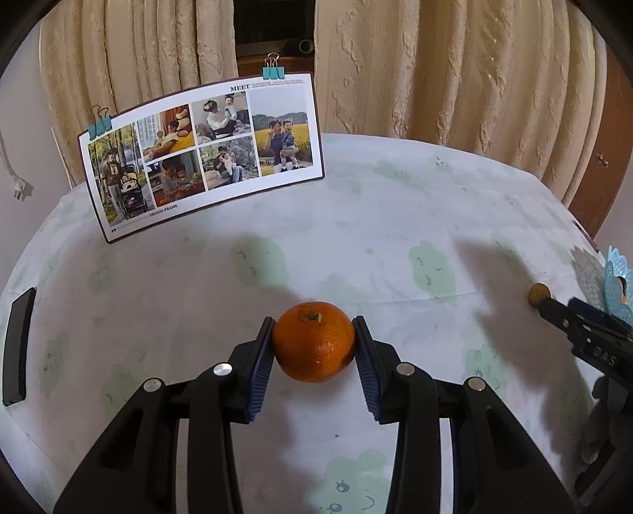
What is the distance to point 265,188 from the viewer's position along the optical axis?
0.916ft

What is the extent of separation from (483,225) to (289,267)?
242 mm

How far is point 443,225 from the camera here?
0.802 ft

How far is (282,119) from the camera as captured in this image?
0.813ft

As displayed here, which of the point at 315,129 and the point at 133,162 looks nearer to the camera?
the point at 133,162

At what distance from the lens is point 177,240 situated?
224 millimetres

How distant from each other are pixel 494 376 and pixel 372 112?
58.7 cm

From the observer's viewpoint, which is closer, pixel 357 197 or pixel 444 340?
pixel 444 340

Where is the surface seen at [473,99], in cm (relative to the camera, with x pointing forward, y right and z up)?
(46.2, 44.9, 45.6)

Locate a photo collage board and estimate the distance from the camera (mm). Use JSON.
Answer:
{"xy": [205, 154], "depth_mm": 232}

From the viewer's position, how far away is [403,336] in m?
0.157

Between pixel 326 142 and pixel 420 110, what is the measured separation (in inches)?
15.69

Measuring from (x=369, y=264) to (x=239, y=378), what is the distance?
15.4 cm

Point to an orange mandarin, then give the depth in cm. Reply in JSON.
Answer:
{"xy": [313, 342], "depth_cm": 9.3}

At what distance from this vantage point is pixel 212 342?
0.152 m

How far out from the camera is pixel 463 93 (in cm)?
47.4

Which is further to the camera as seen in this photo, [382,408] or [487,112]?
[487,112]

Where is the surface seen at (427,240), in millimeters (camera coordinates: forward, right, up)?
(227, 113, 21)

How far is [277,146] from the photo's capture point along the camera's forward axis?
261mm
